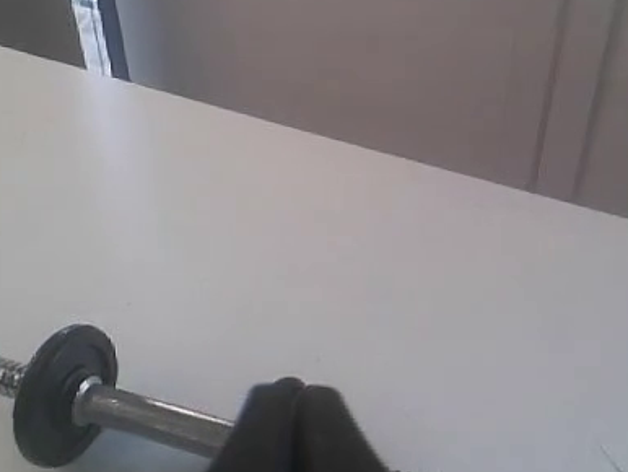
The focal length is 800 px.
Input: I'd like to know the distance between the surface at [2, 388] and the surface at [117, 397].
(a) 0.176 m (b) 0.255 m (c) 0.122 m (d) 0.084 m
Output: (d)
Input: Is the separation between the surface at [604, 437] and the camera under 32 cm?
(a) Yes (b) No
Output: (b)
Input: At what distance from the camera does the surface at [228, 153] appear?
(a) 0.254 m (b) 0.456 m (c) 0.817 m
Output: (c)
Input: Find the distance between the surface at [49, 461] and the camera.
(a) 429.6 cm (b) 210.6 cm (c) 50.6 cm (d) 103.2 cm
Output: (c)
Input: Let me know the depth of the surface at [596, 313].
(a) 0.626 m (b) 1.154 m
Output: (a)
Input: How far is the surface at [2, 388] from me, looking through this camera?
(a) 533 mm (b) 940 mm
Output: (a)
